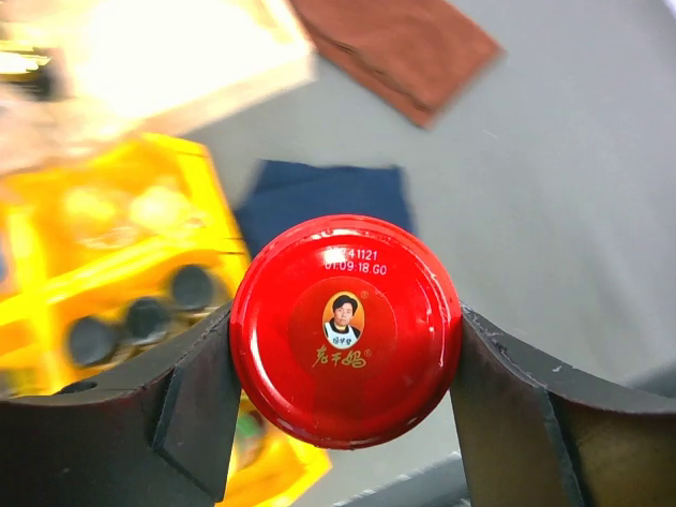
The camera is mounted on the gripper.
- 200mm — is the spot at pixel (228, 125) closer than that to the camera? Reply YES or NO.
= NO.
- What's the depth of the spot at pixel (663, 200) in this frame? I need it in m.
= 0.510
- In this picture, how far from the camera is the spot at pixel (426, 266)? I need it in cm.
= 11.8
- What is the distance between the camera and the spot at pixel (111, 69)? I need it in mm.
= 524
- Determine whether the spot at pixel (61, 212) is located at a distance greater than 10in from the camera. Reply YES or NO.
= YES.
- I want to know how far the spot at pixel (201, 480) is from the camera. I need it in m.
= 0.098
